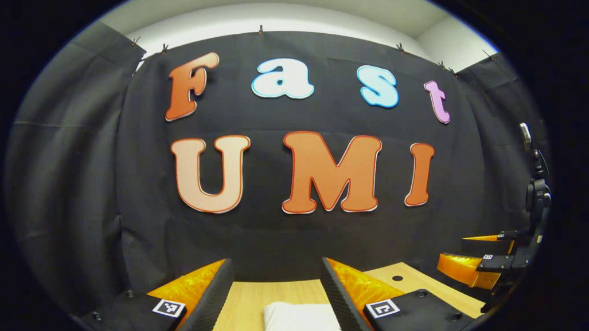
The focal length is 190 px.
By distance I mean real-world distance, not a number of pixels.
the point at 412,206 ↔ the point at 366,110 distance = 0.424 metres
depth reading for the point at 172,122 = 0.518 metres
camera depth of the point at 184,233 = 0.528 metres
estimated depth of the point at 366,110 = 0.582 metres
